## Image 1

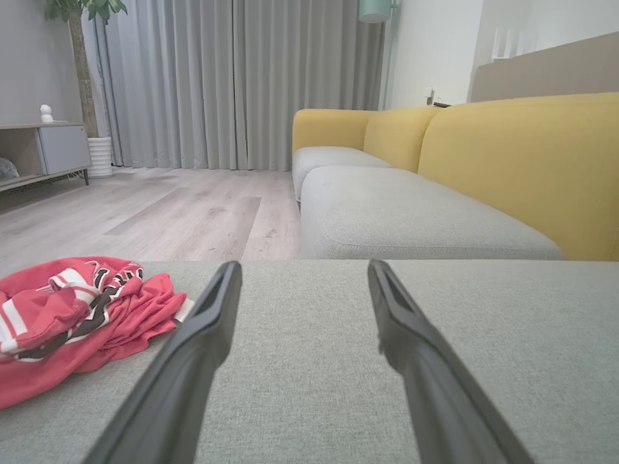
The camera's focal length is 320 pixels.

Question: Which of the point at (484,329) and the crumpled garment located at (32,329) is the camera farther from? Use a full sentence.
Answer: Between the point at (484,329) and the crumpled garment located at (32,329), the more distant from the lens is the point at (484,329).

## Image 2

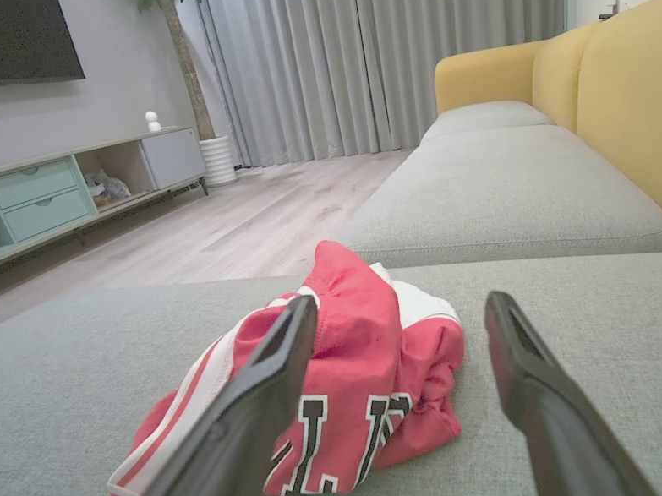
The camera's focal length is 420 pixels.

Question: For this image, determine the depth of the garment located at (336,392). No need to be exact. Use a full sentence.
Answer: Relative to the camera, the garment located at (336,392) sits at a depth of 0.2 meters.

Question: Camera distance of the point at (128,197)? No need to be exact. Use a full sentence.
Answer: In camera coordinates, the point at (128,197) has a depth of 2.7 meters.

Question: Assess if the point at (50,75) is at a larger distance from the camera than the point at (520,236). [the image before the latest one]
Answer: yes

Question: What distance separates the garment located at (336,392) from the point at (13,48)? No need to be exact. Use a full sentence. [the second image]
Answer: In the real scene, the garment located at (336,392) and the point at (13,48) are separated by 2.9 meters, point to point.

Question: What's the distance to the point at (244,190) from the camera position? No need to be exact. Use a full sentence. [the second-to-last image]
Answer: The range from the camera to the point at (244,190) is 2.7 meters.

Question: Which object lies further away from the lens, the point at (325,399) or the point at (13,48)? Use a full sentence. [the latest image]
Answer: Ranking the point at (325,399) and the point at (13,48) by depth, the farther comes out as the point at (13,48).

